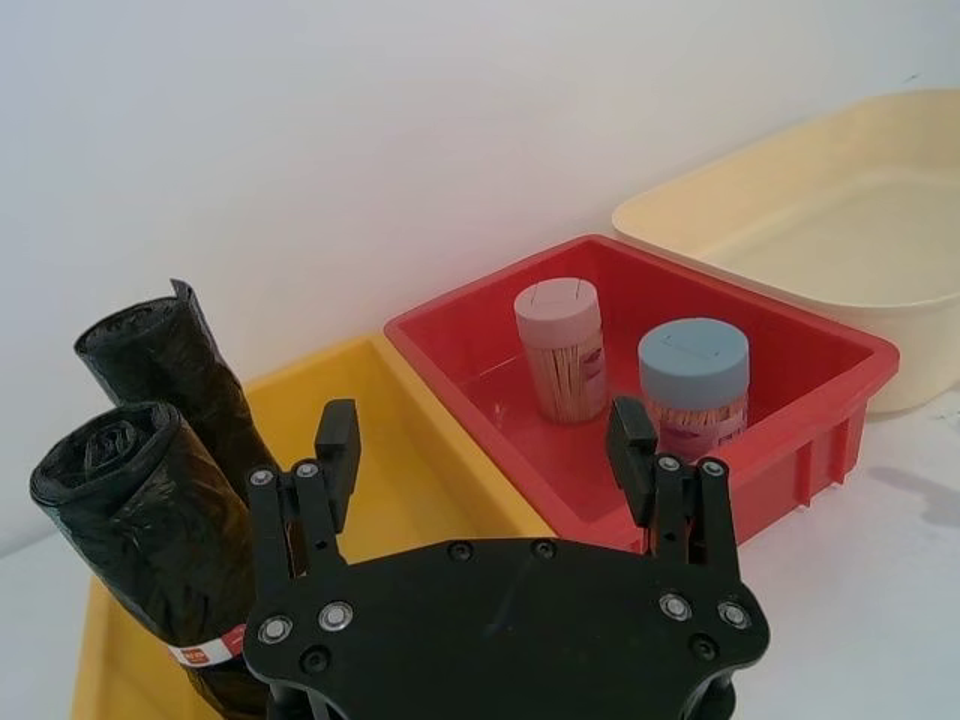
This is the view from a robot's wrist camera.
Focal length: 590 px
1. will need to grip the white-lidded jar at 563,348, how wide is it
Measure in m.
0.047
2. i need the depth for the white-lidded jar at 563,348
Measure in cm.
34.7
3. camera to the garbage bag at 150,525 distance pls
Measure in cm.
16.3
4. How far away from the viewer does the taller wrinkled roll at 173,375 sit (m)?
0.246
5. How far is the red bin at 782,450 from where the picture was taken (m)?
0.240
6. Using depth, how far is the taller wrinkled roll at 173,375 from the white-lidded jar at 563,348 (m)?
0.204
